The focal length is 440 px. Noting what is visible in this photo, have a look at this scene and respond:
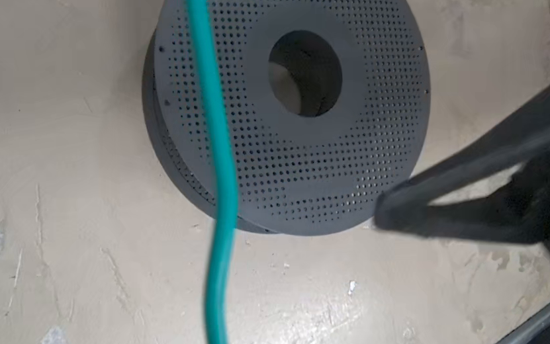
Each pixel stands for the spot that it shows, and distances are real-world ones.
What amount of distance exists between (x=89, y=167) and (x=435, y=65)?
319 mm

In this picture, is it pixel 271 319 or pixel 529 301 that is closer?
pixel 271 319

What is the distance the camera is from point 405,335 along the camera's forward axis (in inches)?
15.23

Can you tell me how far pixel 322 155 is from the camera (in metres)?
0.295

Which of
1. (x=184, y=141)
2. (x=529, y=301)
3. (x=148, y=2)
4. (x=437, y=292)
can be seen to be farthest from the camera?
(x=529, y=301)

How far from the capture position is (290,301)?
0.348 m

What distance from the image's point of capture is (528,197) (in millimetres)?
172

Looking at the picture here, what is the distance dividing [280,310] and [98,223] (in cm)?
14.9

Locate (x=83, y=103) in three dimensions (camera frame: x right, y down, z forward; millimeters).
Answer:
(-134, -45, 302)

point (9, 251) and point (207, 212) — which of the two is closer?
point (9, 251)

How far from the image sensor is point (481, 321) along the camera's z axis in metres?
0.421

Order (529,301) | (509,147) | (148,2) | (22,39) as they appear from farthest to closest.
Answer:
(529,301), (148,2), (22,39), (509,147)

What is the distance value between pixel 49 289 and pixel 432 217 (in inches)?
9.55

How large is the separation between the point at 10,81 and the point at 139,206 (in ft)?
0.376

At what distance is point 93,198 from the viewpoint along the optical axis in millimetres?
299

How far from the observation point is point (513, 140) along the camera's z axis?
15.1cm

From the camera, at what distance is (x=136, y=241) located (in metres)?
0.307

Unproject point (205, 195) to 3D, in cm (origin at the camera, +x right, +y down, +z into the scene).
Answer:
(-4.4, 1.3, 26.8)

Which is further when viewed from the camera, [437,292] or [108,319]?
[437,292]

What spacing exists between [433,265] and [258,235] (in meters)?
0.169

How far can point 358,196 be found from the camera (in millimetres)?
302

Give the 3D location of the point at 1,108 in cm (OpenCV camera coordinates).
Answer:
(-18.1, -3.9, 28.2)

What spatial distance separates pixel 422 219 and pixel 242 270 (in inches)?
7.61
